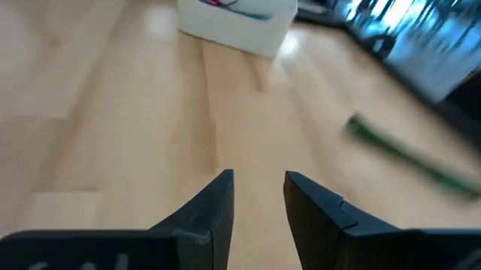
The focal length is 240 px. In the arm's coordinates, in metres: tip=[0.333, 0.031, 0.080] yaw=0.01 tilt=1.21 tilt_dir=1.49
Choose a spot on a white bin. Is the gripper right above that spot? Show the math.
White bin: at (252, 34)
Going straight down, the gripper lands at: (224, 261)
Offset right in the picture: about 0.023 m
Offset up in the picture: about 0.329 m
Picture right, in the arm's axes = (cos(yaw), sin(yaw)) = (cos(0.01), sin(0.01)) = (1.000, 0.010)
Picture up, in the arm's axes = (-sin(yaw), cos(yaw)) = (-0.010, 1.000)
Move = offset right * picture right + offset up * picture up = 0.023 * (1.000, 0.010) + 0.329 * (-0.010, 1.000) = (0.020, 0.329) m
Target = tip + move = (0.333, 0.031) + (0.020, 0.329) = (0.353, 0.360) m
Length of the move = sqrt(0.020^2 + 0.329^2) = 0.330 m
Lined up (within 0.02 m)? 0.330 >= 0.02, so no
